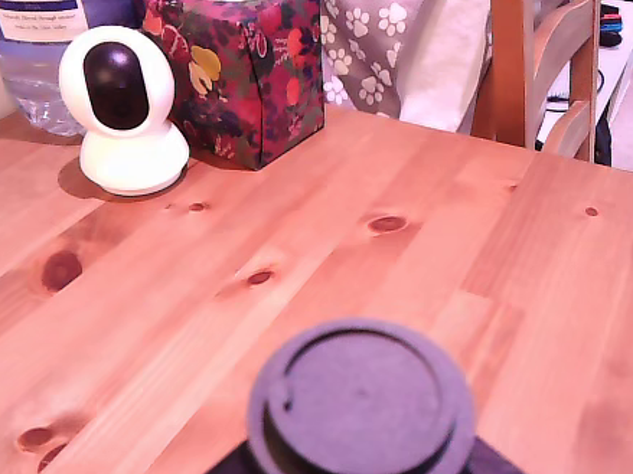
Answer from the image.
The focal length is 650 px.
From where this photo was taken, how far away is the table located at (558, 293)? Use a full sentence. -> The depth of the table located at (558, 293) is 41.7 centimetres.
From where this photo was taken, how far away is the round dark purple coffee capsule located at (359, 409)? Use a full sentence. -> The depth of the round dark purple coffee capsule located at (359, 409) is 8.9 centimetres.
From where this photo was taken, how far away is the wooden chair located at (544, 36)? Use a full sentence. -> The depth of the wooden chair located at (544, 36) is 66.5 centimetres.
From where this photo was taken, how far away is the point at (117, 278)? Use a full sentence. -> The depth of the point at (117, 278) is 43.6 centimetres.
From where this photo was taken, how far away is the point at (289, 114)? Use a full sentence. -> The depth of the point at (289, 114) is 55.0 centimetres.
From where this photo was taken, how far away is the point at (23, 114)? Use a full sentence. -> The depth of the point at (23, 114) is 62.8 centimetres.
